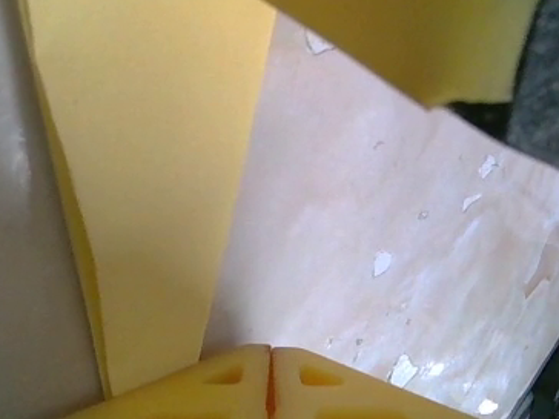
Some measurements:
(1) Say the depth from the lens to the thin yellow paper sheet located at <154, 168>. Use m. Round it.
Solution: 0.07 m
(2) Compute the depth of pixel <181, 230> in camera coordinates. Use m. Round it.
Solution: 0.08 m
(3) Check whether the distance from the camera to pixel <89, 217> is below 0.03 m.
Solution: no
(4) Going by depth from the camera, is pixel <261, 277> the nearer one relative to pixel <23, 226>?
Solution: no
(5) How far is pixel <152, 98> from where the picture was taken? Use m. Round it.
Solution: 0.07 m
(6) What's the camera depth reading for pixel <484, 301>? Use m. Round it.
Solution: 0.19 m
